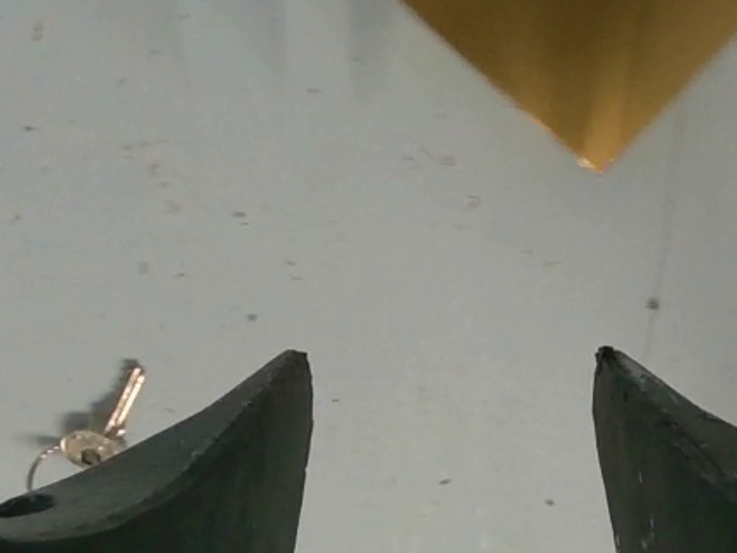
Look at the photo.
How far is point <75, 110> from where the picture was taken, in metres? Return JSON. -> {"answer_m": 0.19}
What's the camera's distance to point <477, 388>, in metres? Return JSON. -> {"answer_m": 0.21}
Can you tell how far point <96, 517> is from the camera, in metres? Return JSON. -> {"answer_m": 0.07}
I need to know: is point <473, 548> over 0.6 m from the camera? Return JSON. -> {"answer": false}
